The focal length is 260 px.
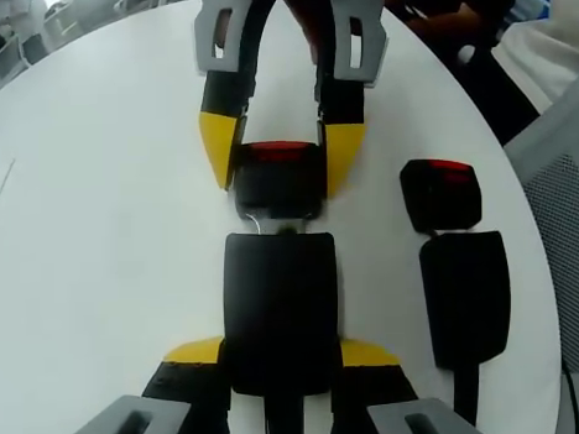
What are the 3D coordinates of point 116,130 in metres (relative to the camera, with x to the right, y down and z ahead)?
(-0.153, -0.077, 0.187)

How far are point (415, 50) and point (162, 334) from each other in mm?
408

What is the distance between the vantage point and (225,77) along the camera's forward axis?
116mm

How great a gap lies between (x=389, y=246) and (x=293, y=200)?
0.212ft

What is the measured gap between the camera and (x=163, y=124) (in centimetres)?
18.9

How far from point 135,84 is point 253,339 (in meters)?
0.274

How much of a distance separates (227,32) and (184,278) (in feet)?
0.439

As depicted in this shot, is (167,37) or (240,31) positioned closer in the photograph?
(240,31)

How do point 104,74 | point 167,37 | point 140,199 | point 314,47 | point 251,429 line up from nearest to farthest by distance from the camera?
1. point 251,429
2. point 314,47
3. point 140,199
4. point 104,74
5. point 167,37

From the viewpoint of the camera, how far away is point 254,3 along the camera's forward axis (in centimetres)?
9.6

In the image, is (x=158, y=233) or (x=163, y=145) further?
(x=163, y=145)

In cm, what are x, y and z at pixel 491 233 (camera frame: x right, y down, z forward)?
(12.1, 1.0, 12.2)

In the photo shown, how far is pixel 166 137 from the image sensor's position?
182 mm

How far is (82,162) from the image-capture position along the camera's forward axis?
0.171 metres

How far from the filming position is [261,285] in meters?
0.102

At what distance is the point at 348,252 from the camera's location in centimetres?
14.7

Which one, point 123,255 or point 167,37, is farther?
point 167,37

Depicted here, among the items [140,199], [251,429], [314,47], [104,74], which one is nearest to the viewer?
[251,429]

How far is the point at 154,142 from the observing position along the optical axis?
180 millimetres

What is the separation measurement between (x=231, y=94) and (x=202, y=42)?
0.034 meters

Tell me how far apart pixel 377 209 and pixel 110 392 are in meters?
0.202

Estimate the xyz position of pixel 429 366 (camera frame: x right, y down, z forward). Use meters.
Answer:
(0.082, 0.086, 0.117)

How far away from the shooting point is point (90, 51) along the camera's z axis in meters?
0.286
